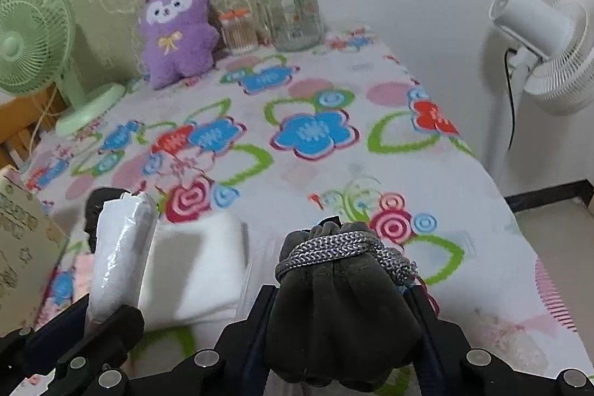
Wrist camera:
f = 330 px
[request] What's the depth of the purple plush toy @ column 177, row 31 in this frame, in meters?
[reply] 0.440m
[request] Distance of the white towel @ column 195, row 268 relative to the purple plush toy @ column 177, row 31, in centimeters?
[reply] 45.6cm
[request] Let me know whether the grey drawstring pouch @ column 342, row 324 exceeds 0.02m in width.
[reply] Yes
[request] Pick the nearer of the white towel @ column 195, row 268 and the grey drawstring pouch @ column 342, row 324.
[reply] The grey drawstring pouch
